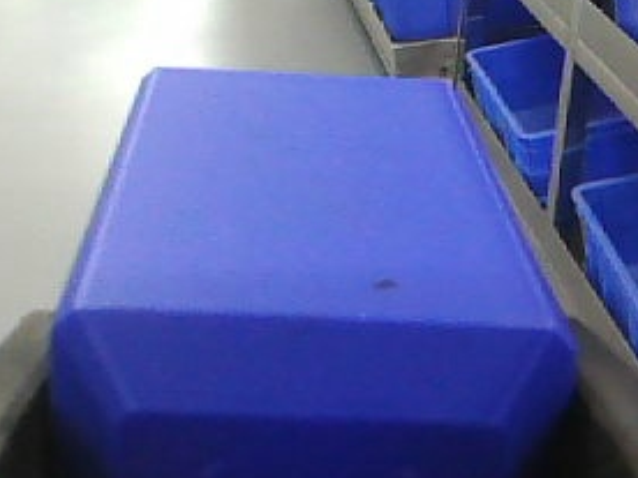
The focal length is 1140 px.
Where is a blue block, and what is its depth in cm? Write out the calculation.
Location: (310, 266)
Endpoints: (49, 386), (574, 386)
Size in the image = 574 − 49 = 525 px
Actual size ≈ 4.7 cm
Distance from the camera = focal length × actual size ÷ size in the image = 1140 × 4.7 ÷ 525 = 10.2 cm
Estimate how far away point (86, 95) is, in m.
2.83
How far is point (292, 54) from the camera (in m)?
3.13
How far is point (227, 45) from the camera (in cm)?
319.4
